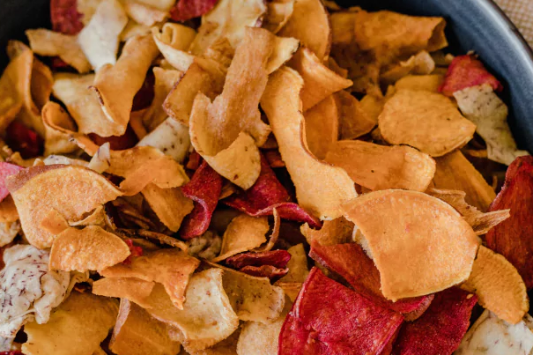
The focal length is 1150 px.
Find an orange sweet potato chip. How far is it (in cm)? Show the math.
Location: (414, 240)
Endpoints: (348, 202), (468, 276)
Apparent span = √((468 - 348)² + (276 - 202)²) = 141 px
Real span ≈ 4.4 cm
Depth = focal length × real span / apparent span = 1150 × 4.4 / 141 = 35.9 cm
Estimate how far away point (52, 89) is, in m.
0.405
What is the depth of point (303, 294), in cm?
35.9
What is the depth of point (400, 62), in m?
0.409
